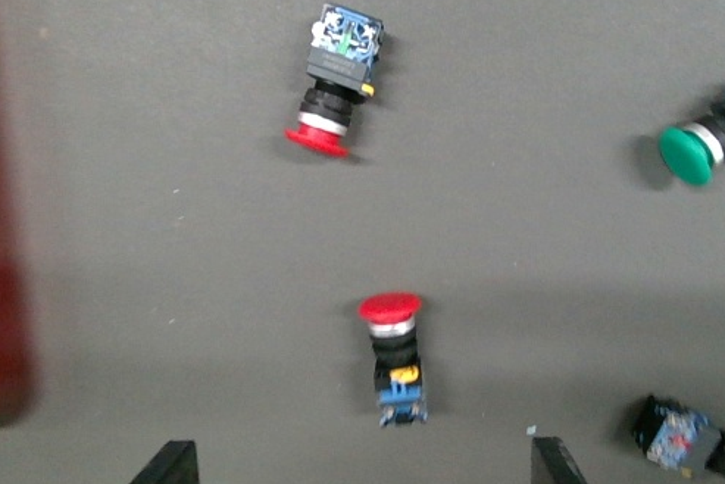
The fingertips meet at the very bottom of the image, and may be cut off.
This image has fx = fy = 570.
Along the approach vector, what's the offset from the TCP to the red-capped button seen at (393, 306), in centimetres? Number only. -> 18.7
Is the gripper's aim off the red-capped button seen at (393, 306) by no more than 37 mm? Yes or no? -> yes
